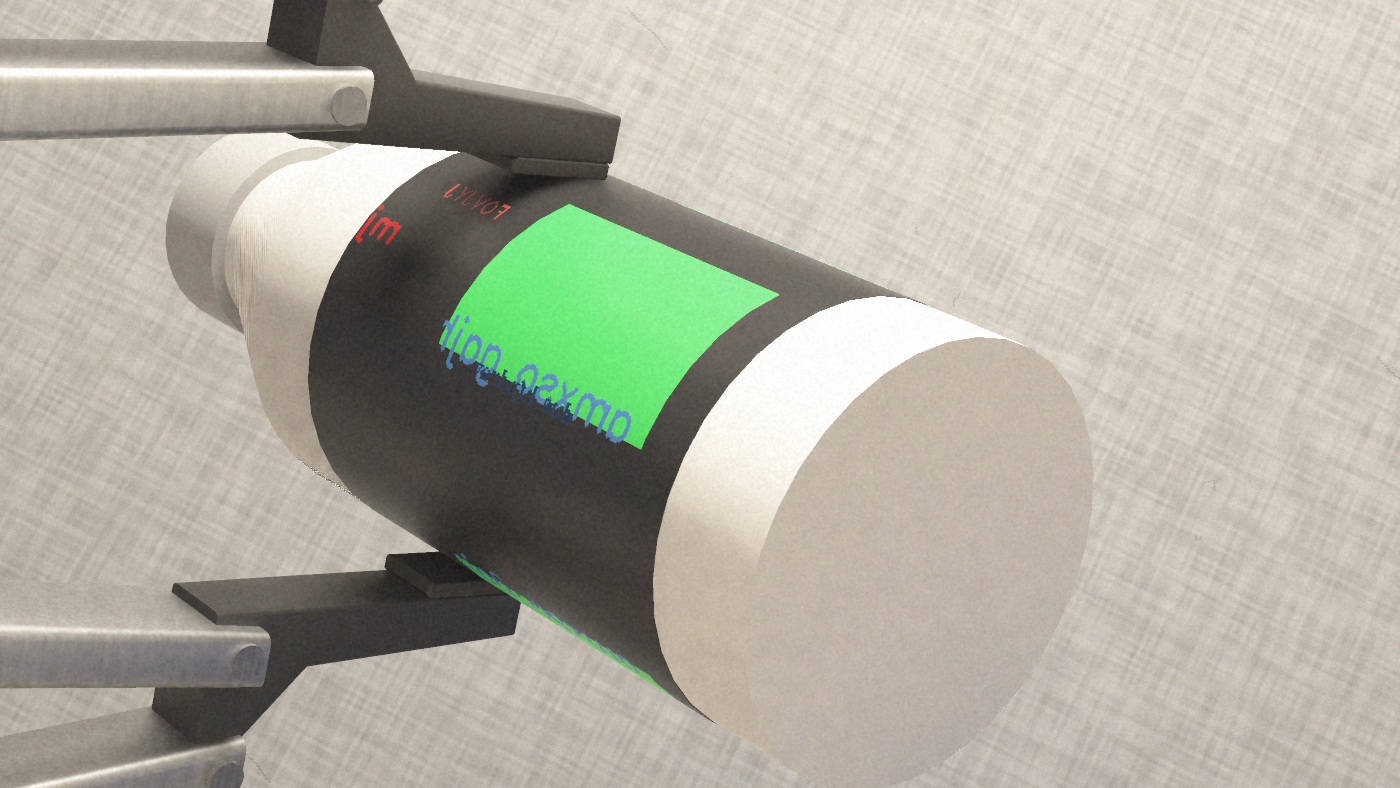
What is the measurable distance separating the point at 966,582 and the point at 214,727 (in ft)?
0.301

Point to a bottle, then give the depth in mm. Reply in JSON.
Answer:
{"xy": [661, 435], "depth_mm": 270}

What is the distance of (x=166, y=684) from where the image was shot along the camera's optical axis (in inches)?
11.46

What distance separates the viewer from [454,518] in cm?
30.0

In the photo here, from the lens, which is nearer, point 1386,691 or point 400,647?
point 400,647

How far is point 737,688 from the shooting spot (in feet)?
0.866

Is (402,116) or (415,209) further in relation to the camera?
(415,209)

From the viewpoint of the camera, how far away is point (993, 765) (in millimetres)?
524

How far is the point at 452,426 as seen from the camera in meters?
0.294

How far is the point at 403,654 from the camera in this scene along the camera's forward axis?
0.530m

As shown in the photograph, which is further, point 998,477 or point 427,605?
point 427,605

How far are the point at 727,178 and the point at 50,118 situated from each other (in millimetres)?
308

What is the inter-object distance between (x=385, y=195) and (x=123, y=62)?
0.056 meters

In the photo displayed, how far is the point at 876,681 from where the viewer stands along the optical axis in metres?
0.275

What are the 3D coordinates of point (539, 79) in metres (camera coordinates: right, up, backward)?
(-0.036, 0.070, -0.564)

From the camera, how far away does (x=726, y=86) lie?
22.17 inches

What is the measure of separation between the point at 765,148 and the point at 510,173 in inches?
9.83

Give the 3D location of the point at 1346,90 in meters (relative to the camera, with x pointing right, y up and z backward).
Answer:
(0.144, 0.067, -0.563)
